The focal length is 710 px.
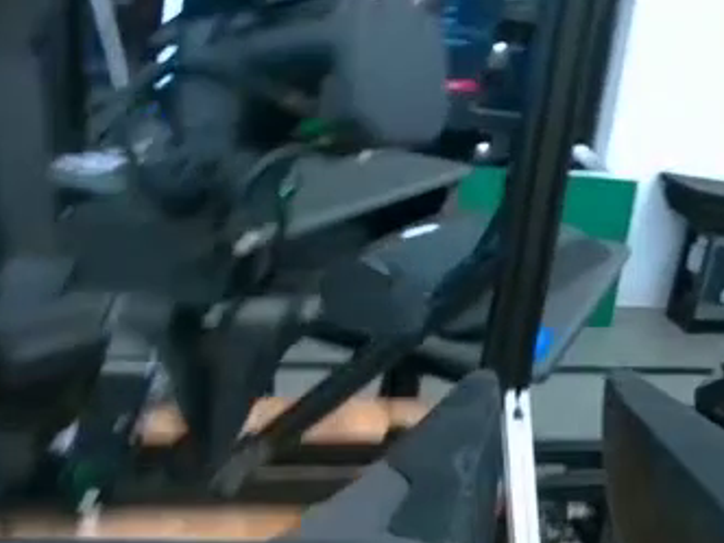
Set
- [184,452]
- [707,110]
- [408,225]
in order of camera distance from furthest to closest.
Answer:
[707,110]
[408,225]
[184,452]

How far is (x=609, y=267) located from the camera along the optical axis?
108.3cm

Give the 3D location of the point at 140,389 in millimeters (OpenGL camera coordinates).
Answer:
(-201, -110, -698)

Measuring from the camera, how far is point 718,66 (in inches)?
122.87

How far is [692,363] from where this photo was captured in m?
3.123

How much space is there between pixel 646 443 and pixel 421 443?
26mm

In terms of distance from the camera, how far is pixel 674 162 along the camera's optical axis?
10.796 feet

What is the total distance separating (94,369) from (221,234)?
0.970 ft

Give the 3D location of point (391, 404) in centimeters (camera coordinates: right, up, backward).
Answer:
(3.4, -14.1, -75.5)

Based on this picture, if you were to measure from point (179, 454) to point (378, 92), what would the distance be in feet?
1.440

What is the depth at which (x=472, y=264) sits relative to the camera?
0.556 meters

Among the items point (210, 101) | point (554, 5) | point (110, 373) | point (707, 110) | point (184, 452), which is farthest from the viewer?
point (707, 110)

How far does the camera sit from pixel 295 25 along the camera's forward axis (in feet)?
0.993

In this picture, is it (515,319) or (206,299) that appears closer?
(206,299)

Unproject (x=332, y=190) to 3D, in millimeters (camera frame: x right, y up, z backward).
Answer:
(-37, 114, -1024)

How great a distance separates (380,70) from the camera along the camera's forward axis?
0.956 ft

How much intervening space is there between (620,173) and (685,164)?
1.089 ft

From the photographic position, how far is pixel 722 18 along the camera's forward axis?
10.007ft

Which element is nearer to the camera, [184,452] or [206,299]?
[206,299]

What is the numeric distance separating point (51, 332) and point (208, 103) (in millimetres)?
279

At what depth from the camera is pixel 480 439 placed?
0.079m

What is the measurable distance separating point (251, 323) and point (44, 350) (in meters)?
0.250

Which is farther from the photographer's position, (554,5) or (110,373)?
(110,373)
